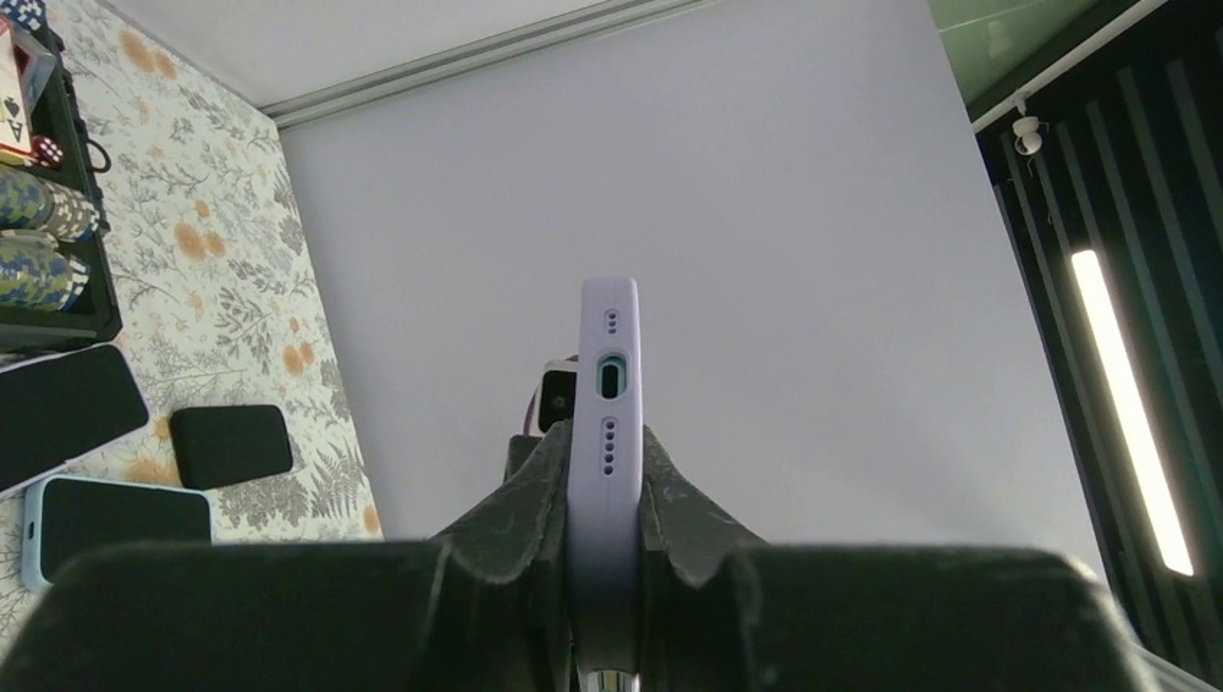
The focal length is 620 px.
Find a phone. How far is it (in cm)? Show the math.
Position in the image: (605, 454)
Opposite edges: (568, 479), (642, 479)
Size in pixels = 642 - 568 = 74 px
True size ≈ 1.2 cm
Distance = focal length * true size / size in pixels = 620 * 1.2 / 74 = 10.1 cm
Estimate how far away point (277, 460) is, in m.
0.65
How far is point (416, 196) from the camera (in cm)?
89.6
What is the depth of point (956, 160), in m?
0.85
